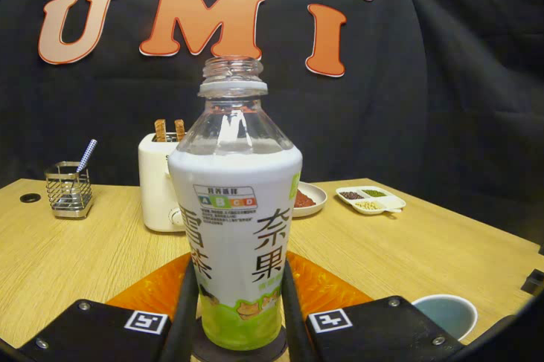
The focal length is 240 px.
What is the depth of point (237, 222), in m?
0.086
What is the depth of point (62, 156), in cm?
56.0
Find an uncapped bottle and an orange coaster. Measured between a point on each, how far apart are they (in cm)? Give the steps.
Uncapped bottle: at (237, 231), depth ≈ 8.8 cm
Orange coaster: at (326, 287), depth ≈ 9.2 cm
Gap across the image ≈ 5.6 cm
Depth gap = 9.2 - 8.8 = 0.4 cm
Distance = sqrt(gap across the image^2 + depth gap^2) = sqrt(5.6^2 + 0.4^2) = 5.6 cm
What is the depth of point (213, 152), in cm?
8.5
